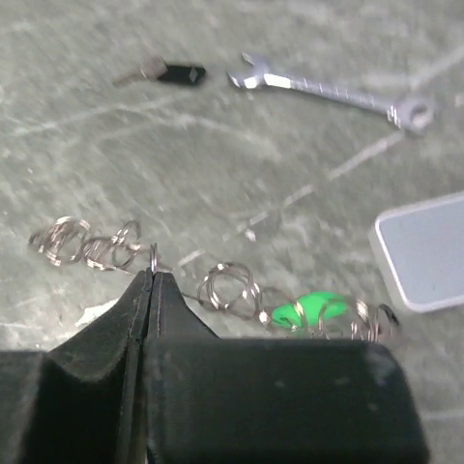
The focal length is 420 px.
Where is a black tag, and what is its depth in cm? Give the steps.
Position in the image: (184, 74)
Edges: (163, 74), (205, 76)
Span in the image = √((205 − 163)² + (76 − 74)²) = 42 px
Actual span ≈ 4.0 cm
Distance from the camera = focal length × actual span ÷ span in the image = 420 × 4.0 ÷ 42 = 40.0 cm
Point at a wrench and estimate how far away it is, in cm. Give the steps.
Position in the image: (408, 111)
Edges: (247, 71), (434, 119)
Span in the image = √((434 − 247)² + (119 − 71)²) = 193 px
Actual span ≈ 15.6 cm
Distance from the camera = focal length × actual span ÷ span in the image = 420 × 15.6 ÷ 193 = 33.9 cm
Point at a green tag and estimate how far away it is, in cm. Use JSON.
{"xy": [314, 300], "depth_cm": 30.5}
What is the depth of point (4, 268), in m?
0.360
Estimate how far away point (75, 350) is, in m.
0.078
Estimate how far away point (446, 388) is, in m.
0.273
